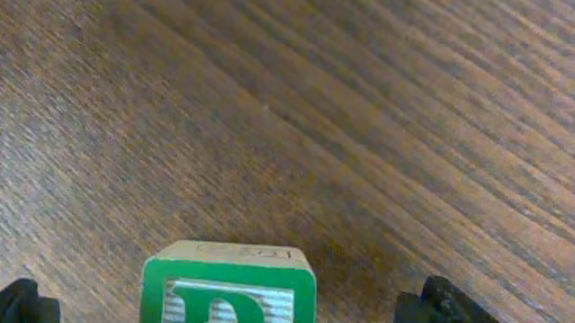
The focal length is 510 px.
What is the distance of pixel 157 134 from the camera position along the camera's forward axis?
0.120 m

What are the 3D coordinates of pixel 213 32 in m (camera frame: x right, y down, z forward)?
(-0.018, -0.032, 0.122)

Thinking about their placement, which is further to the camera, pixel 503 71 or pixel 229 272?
pixel 503 71

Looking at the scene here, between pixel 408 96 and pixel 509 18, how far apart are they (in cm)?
3.0

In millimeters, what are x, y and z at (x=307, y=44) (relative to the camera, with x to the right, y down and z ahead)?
(5, -28, 123)

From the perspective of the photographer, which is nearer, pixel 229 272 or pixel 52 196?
pixel 229 272

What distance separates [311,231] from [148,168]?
0.041 meters

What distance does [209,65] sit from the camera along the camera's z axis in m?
0.121

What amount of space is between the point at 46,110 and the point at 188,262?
0.059 metres

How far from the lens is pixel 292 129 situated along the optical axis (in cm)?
12.2

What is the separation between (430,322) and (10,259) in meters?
0.094

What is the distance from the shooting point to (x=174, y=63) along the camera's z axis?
12.1 cm

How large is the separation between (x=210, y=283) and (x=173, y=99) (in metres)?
0.049

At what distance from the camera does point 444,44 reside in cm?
12.4

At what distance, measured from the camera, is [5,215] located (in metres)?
0.117

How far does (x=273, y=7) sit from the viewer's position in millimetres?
123

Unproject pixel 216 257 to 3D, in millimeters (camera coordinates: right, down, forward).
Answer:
(-14, 18, 97)

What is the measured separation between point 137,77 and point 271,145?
0.037m

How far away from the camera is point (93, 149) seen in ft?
0.390

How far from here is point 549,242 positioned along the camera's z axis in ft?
0.404
